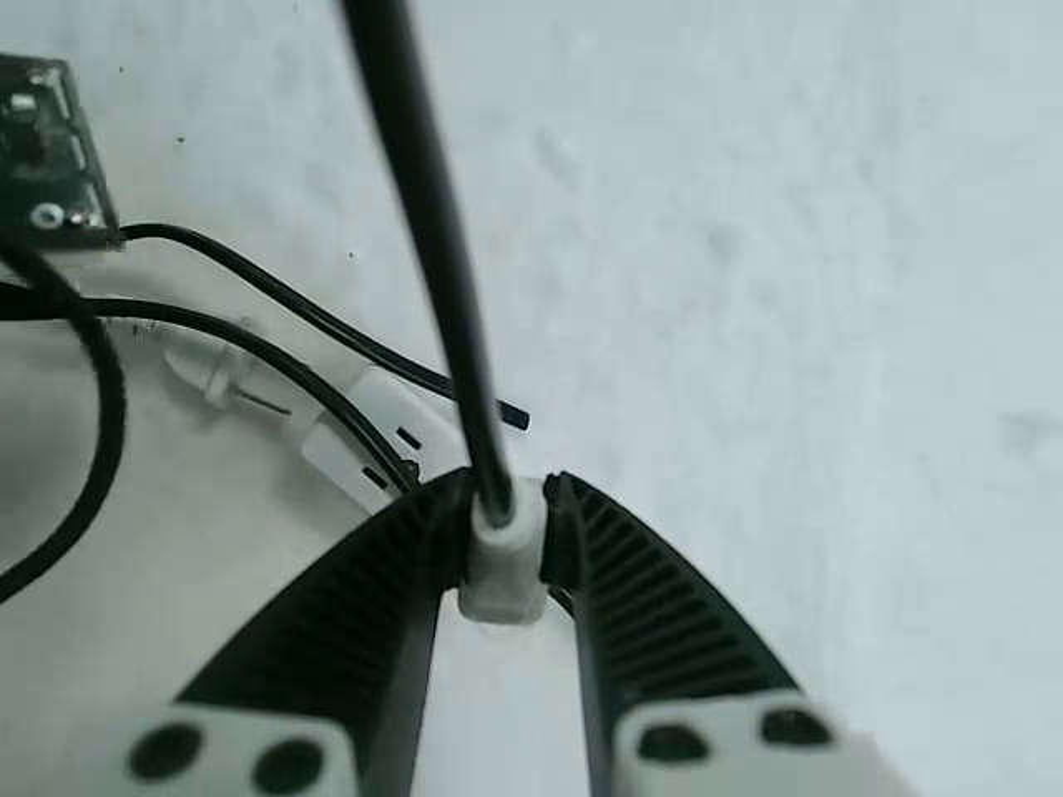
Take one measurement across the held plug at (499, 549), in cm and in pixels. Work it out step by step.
True size: about 1.2 cm
Edge pixels: (470, 549), (543, 549)
Size in pixels = 543 - 470 = 73 px
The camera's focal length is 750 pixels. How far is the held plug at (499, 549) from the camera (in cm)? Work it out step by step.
Distance from the camera = focal length * true size / size in pixels = 750 * 1.2 / 73 = 12.3 cm
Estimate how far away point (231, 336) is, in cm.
18.4
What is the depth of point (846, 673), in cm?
19.3
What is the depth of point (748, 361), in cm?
19.8
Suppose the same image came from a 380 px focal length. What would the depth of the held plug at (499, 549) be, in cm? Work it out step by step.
Distance from the camera = focal length * true size / size in pixels = 380 * 1.2 / 73 = 6.2 cm
